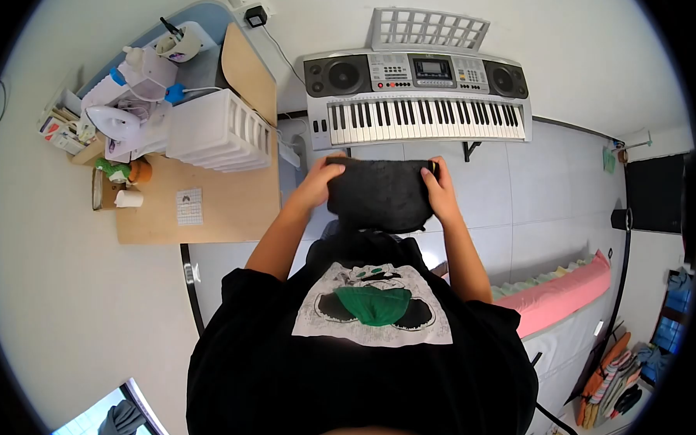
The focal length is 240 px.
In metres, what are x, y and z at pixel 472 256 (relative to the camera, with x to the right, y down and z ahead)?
(0.227, 0.072, 0.388)

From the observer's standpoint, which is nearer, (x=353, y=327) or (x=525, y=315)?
(x=353, y=327)

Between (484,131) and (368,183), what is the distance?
2.284ft

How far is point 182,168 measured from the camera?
78.1 centimetres

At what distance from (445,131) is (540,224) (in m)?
1.302

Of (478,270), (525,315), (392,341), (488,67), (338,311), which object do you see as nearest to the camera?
(392,341)

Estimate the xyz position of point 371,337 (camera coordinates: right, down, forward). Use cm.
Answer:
(2.5, 12.1, 21.8)

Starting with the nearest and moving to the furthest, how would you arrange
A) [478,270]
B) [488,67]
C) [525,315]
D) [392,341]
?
[392,341] < [478,270] < [488,67] < [525,315]

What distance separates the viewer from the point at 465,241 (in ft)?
1.285

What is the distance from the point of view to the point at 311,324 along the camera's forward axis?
219 millimetres

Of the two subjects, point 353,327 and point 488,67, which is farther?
point 488,67

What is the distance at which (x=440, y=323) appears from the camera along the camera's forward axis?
0.739 feet

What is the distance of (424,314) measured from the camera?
240 mm

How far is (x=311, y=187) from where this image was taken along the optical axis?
1.270ft

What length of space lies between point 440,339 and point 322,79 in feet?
2.781

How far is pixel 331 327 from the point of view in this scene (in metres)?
0.216

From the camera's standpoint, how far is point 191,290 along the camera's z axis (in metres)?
1.455

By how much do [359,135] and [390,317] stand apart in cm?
69.7

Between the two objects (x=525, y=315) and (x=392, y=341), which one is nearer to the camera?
(x=392, y=341)

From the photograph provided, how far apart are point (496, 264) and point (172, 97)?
6.470 feet

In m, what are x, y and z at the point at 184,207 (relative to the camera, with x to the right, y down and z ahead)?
(-0.641, -0.035, 0.776)

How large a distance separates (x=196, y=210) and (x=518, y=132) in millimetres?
1361

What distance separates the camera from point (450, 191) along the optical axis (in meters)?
0.389
